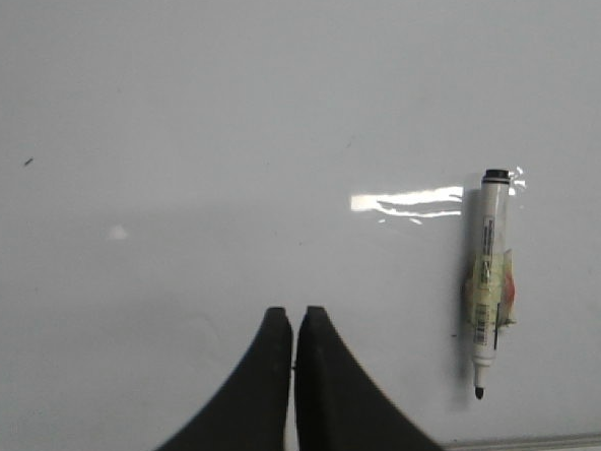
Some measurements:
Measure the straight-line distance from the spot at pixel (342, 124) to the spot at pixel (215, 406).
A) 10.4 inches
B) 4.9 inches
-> A) 10.4 inches
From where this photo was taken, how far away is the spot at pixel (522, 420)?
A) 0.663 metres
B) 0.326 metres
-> B) 0.326 metres
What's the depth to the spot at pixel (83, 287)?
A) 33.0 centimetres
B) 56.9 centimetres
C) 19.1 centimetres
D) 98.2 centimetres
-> A) 33.0 centimetres
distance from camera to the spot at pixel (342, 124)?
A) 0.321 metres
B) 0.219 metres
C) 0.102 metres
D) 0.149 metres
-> A) 0.321 metres
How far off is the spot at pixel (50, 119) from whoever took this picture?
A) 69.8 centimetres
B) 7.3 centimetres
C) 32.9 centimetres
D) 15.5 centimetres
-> C) 32.9 centimetres
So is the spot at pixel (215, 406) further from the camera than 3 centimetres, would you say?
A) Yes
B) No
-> A) Yes
